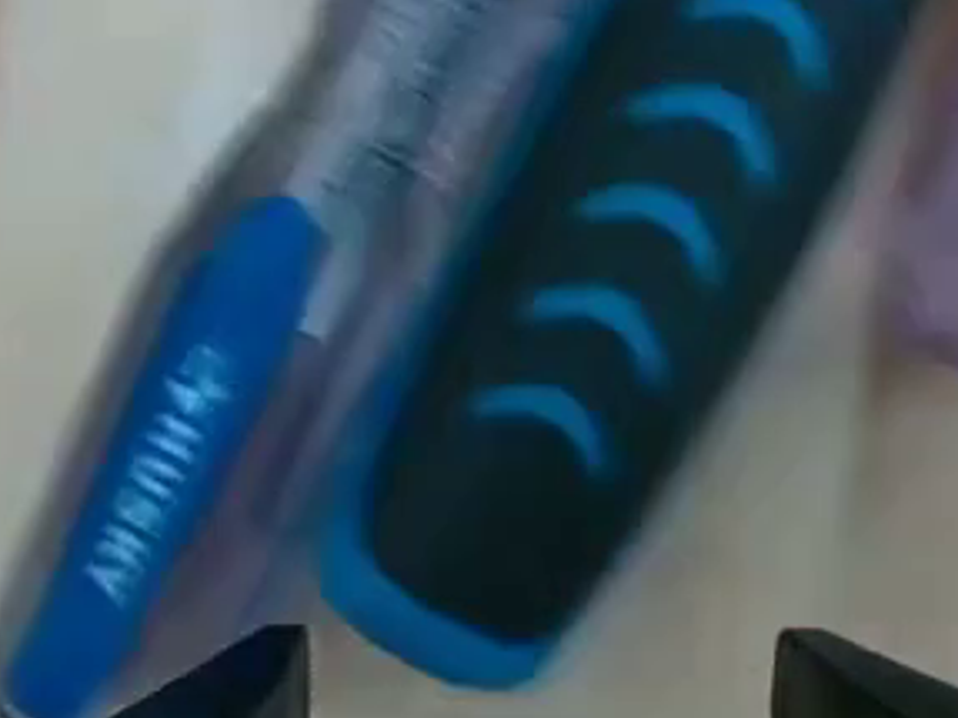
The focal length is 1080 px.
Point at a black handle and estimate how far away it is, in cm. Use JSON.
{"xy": [652, 215], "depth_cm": 9.7}
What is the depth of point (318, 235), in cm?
12.2
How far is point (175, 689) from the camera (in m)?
0.09
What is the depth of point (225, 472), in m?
0.13
